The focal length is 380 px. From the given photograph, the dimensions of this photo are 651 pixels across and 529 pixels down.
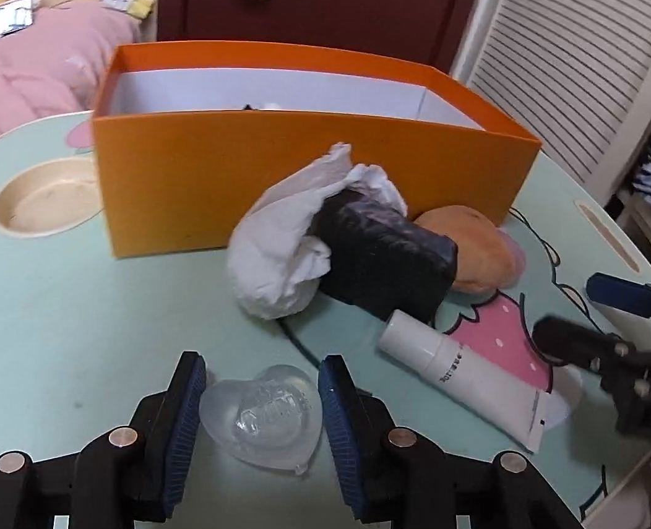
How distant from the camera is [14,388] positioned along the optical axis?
3.79 inches

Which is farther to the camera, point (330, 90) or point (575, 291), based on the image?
point (330, 90)

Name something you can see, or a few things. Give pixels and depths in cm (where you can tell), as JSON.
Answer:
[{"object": "mint tabletop", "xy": [13, 349], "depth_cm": 10.5}, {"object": "clear heart-shaped box", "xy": [261, 421]}, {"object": "tube", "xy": [465, 374], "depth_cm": 13.3}, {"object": "white louvred panel", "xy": [582, 59]}]

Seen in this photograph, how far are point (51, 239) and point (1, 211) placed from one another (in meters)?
0.06

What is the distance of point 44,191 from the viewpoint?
0.19 metres

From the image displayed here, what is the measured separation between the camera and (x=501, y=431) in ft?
0.44

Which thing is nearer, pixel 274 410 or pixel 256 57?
pixel 274 410

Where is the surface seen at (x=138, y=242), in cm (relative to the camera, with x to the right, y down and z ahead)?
(-8.0, -1.0, 15.1)

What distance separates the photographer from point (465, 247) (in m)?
0.17

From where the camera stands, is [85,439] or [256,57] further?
[256,57]

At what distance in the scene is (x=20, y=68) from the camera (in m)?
0.35

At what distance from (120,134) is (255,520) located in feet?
0.45

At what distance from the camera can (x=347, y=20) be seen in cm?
82.1

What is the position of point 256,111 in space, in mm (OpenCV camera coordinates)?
(-24, -57, 131)

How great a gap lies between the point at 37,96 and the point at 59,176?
0.822ft

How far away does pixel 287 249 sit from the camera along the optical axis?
12.5cm

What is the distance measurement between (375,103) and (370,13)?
2.405 feet

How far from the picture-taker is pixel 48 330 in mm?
117
